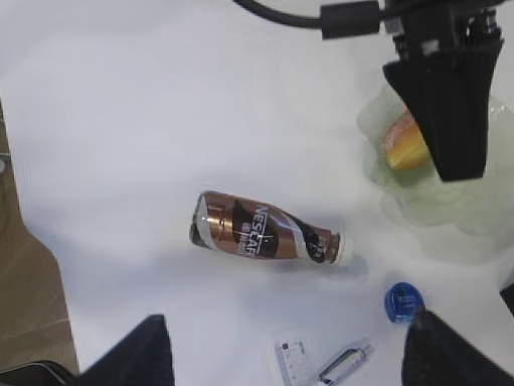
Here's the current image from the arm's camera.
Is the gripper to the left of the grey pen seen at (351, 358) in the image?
yep
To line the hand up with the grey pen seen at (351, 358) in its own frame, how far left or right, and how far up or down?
Right 6.7 centimeters; down 24.5 centimeters.
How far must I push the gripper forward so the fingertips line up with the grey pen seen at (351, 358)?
Approx. 28.2 centimeters.
